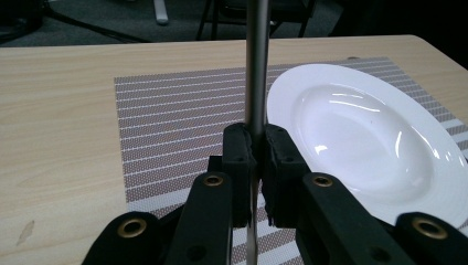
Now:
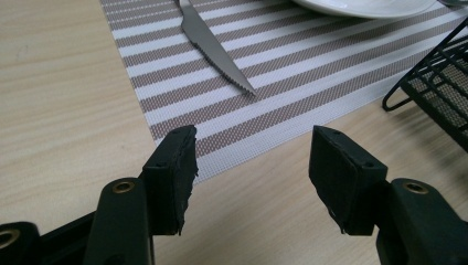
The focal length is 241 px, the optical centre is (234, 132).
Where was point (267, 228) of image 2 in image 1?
out of view
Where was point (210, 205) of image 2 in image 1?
out of view
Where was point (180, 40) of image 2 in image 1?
hidden
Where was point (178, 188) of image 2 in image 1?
on the gripper
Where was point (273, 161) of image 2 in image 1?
out of view
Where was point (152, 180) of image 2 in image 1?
on the gripper
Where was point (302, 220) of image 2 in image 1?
out of view
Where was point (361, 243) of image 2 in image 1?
out of view
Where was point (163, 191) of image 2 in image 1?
on the gripper
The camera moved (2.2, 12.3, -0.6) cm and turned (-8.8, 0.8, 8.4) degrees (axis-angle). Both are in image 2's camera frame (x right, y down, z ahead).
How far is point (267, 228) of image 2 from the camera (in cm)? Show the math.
Same point in image 1: out of view, so can't triangulate
Depth by eye ≈ 13.4 cm
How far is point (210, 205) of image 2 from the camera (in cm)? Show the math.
Same point in image 1: out of view, so can't triangulate
Depth by eye ≈ 13.7 cm
